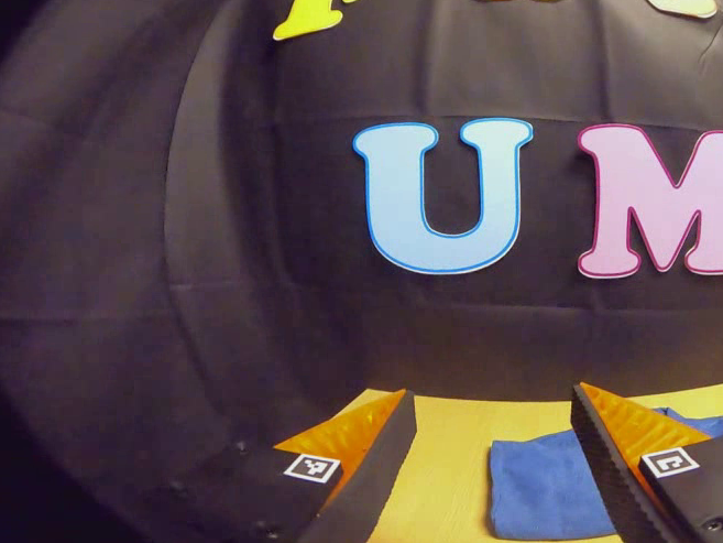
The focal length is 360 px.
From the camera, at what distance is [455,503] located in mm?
387

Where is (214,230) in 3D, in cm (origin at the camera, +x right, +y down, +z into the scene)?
(-33.9, -9.0, 74.3)

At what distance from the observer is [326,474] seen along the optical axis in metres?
0.076

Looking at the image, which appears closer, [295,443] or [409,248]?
[295,443]

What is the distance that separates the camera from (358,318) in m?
0.781

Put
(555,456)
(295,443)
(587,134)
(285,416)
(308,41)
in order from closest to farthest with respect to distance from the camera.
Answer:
1. (295,443)
2. (555,456)
3. (587,134)
4. (308,41)
5. (285,416)

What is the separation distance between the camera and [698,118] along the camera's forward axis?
0.351m

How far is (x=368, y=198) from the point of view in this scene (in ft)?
2.181

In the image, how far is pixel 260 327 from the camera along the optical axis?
2.713 ft

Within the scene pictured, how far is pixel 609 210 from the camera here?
482 millimetres

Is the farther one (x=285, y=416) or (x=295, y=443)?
(x=285, y=416)

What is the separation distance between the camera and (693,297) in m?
0.435

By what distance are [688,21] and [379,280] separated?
927mm

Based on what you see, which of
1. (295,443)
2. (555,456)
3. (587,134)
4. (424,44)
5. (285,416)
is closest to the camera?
(295,443)

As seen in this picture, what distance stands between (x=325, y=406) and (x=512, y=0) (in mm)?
1175

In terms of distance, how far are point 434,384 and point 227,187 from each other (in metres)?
0.676

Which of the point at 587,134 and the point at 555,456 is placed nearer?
the point at 555,456

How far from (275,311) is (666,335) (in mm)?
859

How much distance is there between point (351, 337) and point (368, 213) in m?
0.326

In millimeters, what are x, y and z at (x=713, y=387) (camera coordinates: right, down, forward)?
(720, 336, 441)

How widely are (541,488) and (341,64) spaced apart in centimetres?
88.9

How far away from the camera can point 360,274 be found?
2.383 feet

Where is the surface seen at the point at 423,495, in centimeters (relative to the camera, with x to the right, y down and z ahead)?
(5.1, 37.4, 42.0)
